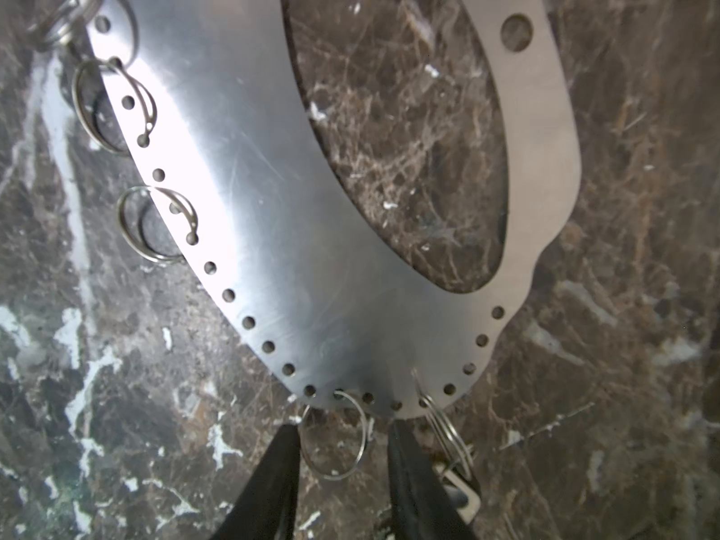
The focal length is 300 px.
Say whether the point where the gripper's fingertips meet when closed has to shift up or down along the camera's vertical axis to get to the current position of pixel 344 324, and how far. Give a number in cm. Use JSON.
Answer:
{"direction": "up", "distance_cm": 3.4}

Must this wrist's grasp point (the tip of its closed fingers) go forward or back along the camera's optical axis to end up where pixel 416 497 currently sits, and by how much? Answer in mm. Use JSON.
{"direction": "back", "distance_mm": 28}

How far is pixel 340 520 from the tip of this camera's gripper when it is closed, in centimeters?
4.0

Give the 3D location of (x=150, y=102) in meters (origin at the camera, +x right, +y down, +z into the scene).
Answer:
(-0.059, -0.044, 0.081)

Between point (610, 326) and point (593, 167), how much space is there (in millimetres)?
48

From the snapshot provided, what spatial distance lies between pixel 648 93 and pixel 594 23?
25 millimetres

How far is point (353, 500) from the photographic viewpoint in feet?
0.363

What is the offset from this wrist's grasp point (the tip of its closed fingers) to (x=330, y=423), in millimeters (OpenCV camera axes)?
(-5, 0, 10)

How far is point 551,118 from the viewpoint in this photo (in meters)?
0.090

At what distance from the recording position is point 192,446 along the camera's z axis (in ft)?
0.341

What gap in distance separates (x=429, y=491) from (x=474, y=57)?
4.15 inches

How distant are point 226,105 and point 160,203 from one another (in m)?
0.033

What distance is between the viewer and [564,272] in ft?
0.326

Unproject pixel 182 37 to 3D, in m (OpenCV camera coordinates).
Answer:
(-0.050, -0.061, 0.081)

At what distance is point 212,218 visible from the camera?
8.8 centimetres

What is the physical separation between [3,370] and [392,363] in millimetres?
133

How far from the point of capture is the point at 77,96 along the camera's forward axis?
8.0 centimetres

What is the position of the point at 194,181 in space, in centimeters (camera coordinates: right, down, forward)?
(-4.9, -2.5, 8.6)

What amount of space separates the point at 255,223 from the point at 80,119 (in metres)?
0.057

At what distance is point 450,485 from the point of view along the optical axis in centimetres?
11.0

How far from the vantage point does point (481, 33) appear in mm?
86

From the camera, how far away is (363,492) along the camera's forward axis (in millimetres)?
110
